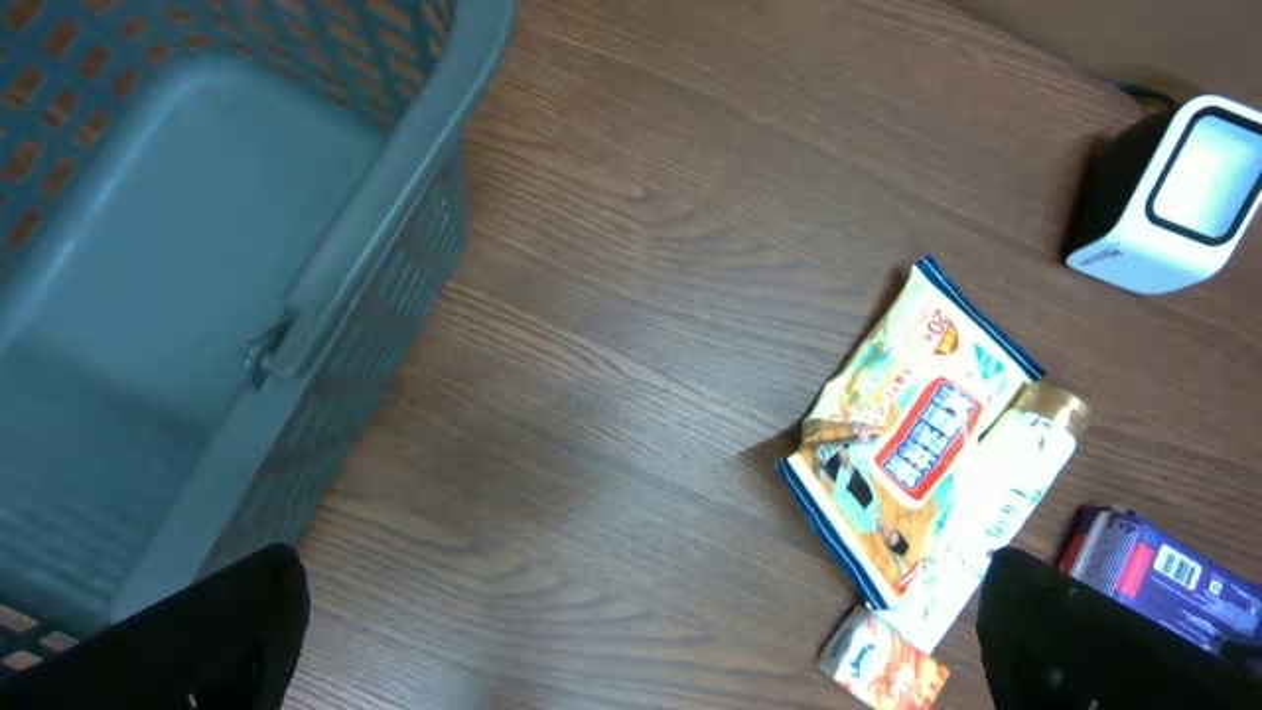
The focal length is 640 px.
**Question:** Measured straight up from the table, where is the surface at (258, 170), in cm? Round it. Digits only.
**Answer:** 3

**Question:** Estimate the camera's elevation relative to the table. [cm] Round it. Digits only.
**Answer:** 47

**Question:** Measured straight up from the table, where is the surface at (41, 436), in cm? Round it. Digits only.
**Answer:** 3

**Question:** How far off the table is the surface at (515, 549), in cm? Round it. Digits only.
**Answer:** 0

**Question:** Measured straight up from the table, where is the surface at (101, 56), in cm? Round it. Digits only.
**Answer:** 8

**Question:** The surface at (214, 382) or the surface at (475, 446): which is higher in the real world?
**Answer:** surface at (214, 382)

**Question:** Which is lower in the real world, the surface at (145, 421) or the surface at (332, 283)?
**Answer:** surface at (145, 421)

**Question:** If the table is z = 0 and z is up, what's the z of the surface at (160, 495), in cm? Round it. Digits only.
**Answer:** 3

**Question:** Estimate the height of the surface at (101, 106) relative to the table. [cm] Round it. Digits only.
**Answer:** 6

